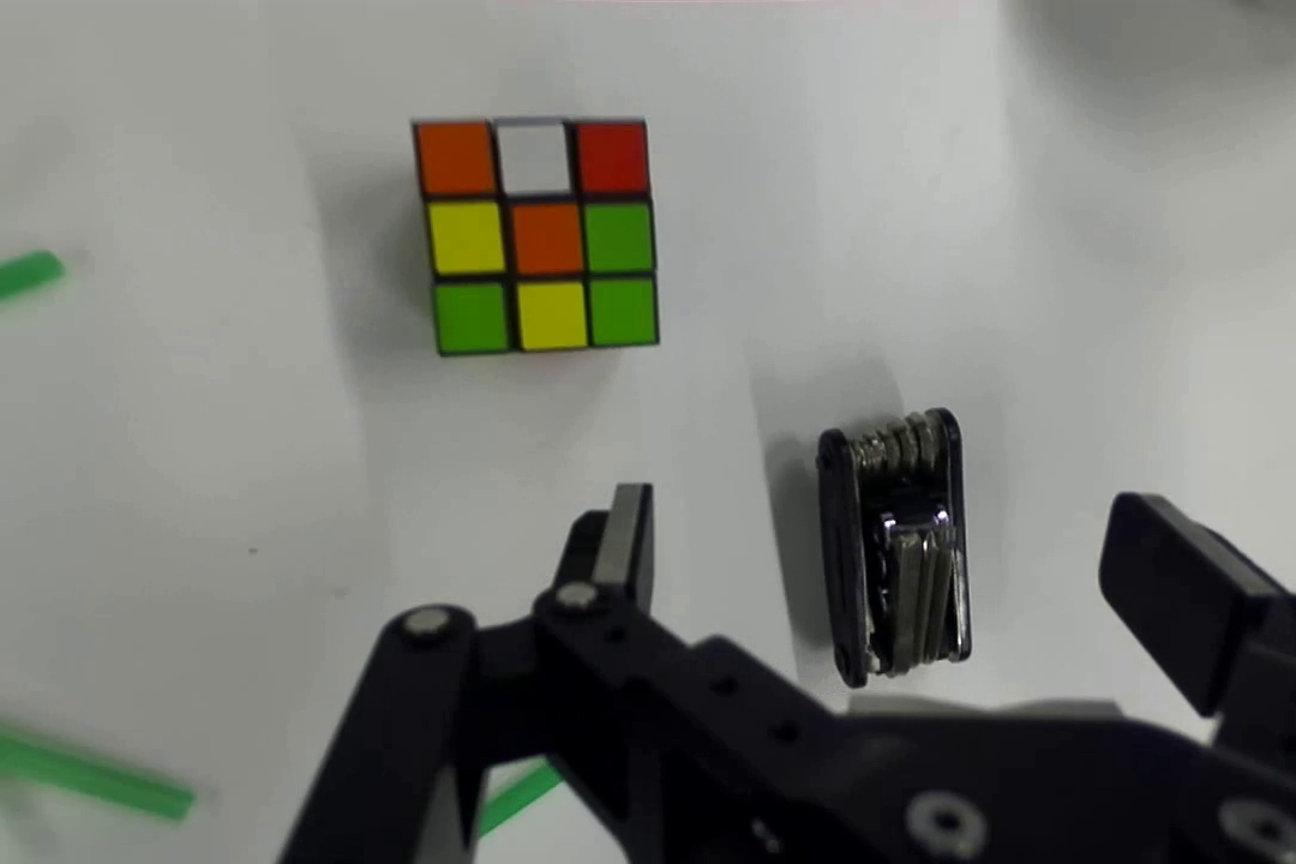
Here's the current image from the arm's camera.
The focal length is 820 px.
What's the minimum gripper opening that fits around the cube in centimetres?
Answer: approx. 5.2 cm
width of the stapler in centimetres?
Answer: approx. 4.4 cm
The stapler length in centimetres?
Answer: approx. 8.3 cm
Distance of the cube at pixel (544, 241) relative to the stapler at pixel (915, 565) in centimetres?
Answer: approx. 14.4 cm
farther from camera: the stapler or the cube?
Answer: the stapler
